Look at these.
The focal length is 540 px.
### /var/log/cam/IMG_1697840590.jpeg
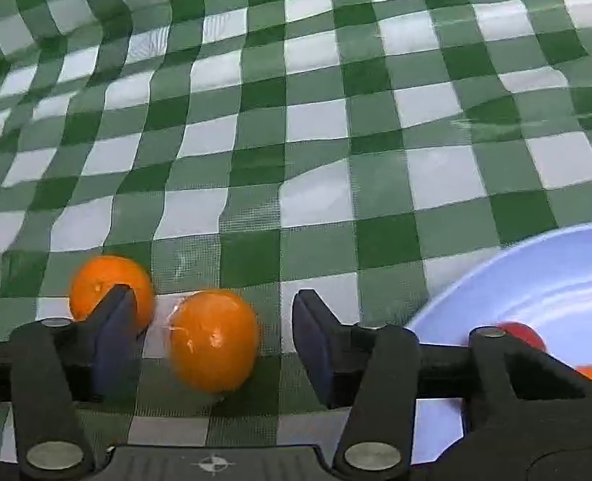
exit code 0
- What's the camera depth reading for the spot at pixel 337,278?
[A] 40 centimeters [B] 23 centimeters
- [B] 23 centimeters
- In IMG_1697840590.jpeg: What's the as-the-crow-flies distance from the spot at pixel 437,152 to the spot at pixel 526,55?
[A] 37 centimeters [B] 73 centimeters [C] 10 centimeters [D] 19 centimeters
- [C] 10 centimeters
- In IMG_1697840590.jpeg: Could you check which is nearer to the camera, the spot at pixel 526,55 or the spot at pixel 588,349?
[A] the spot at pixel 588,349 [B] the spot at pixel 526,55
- [A] the spot at pixel 588,349
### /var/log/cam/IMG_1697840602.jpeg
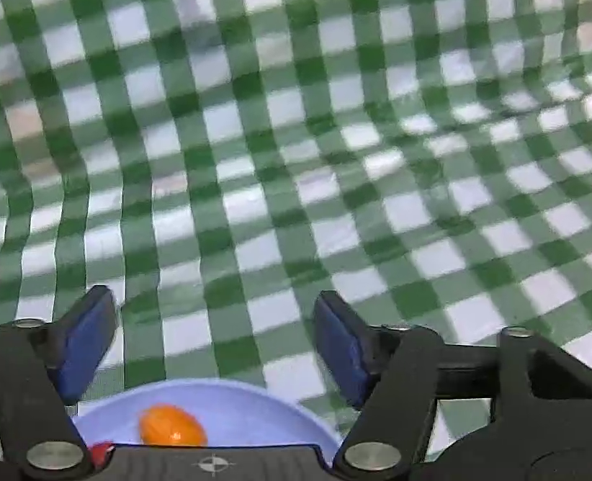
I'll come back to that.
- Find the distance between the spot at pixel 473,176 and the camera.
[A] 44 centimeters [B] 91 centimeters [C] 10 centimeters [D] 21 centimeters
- [A] 44 centimeters
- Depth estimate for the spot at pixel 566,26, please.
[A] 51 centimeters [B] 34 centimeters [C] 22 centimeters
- [A] 51 centimeters
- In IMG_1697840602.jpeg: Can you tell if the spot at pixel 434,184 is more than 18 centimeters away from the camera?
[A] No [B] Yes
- [B] Yes
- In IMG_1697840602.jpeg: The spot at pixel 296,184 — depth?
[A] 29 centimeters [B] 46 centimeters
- [B] 46 centimeters
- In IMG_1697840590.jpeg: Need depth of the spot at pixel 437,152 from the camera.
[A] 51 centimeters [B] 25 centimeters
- [B] 25 centimeters
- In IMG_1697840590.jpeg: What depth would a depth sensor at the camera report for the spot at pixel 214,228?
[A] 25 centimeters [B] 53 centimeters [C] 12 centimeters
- [A] 25 centimeters
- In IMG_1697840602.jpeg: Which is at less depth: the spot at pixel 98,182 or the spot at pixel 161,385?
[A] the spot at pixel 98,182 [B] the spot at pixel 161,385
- [B] the spot at pixel 161,385
